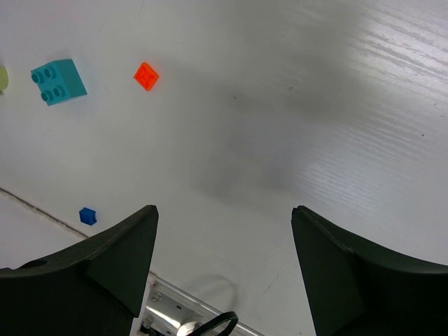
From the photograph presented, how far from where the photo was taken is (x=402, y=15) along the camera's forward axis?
153 millimetres

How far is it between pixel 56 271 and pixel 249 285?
246mm

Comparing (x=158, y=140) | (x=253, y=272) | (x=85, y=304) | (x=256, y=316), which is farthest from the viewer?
(x=256, y=316)

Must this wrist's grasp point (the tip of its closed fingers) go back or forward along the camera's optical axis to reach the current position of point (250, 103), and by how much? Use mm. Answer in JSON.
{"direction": "forward", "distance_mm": 54}

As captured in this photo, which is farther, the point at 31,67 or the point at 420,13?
the point at 31,67

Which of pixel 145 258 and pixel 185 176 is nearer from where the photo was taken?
pixel 145 258

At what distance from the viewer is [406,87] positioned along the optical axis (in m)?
0.167

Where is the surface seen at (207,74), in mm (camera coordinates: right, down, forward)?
(-16, -72, 204)

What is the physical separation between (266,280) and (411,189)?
0.156m

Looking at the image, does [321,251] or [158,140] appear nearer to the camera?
[321,251]

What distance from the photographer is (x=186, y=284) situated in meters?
0.317

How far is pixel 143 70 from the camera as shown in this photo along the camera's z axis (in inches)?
8.62

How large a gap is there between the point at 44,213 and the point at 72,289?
34.7cm

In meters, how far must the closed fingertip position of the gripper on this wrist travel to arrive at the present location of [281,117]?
0.089

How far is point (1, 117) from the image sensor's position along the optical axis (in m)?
0.300

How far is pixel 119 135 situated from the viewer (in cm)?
25.7

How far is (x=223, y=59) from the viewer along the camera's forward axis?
7.71 inches

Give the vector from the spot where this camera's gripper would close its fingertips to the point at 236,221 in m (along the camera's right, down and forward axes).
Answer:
(0.010, 0.024, 0.104)

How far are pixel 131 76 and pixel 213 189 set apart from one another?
118 millimetres

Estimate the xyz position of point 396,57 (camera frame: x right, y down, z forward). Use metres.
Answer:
(0.100, -0.068, 0.163)

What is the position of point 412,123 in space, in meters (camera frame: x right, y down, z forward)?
(0.117, -0.031, 0.174)

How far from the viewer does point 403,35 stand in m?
0.157

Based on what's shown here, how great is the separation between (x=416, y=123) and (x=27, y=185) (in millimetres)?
405

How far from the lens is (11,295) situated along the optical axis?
4.9 centimetres

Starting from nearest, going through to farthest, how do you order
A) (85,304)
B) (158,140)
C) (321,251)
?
(85,304) → (321,251) → (158,140)

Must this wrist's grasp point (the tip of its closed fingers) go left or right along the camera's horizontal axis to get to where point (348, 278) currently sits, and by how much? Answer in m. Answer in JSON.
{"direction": "right", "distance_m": 0.039}

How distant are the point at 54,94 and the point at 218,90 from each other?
0.472 ft
